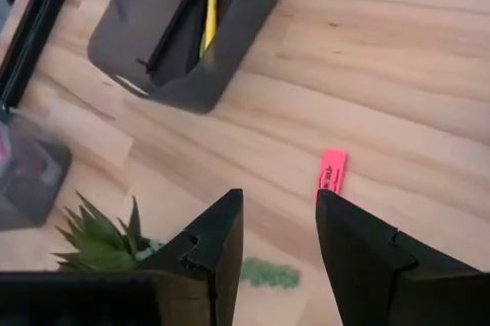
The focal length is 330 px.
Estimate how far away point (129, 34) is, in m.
0.381
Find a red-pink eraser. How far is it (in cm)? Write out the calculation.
Position in the image: (332, 173)
Endpoints: (319, 168), (344, 173)
Size in pixels = √((344 − 319)² + (173 − 168)²) = 25 px
Real size ≈ 2.1 cm
Distance = focal length × real size / size in pixels = 330 × 2.1 / 25 = 27.7 cm
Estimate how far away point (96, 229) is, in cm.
26.4
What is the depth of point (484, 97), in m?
0.242
